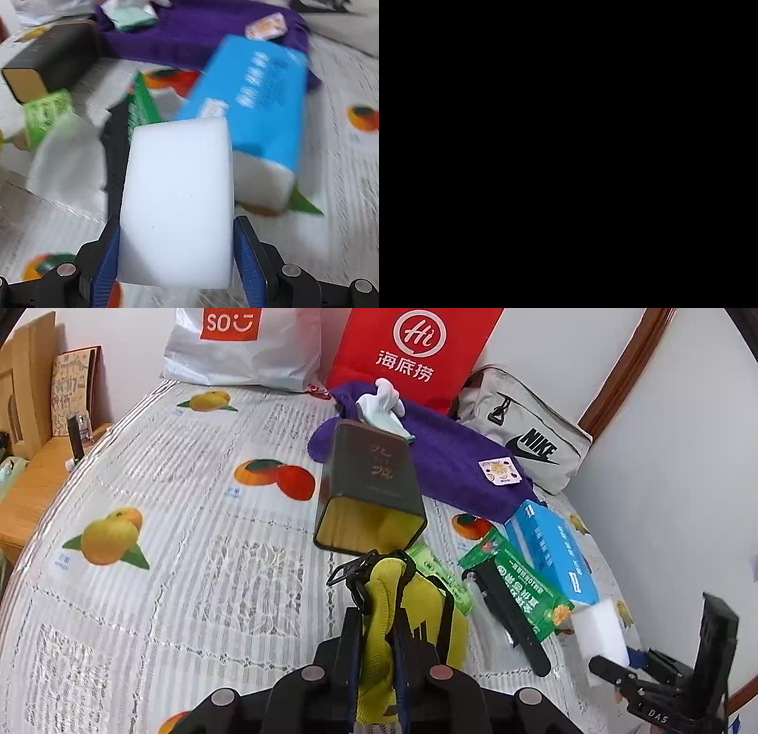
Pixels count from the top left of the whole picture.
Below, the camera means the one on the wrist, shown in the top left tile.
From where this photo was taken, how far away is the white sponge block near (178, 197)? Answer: I'd say 4.1 in.
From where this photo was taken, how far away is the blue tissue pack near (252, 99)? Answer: I'd say 7.0 in.
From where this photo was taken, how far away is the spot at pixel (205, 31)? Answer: I'd say 14.4 in.
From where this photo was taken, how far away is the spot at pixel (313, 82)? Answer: I'd say 10.9 in.
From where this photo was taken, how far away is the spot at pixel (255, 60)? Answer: I'd say 8.2 in.
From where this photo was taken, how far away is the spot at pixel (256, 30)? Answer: I'd say 13.9 in.
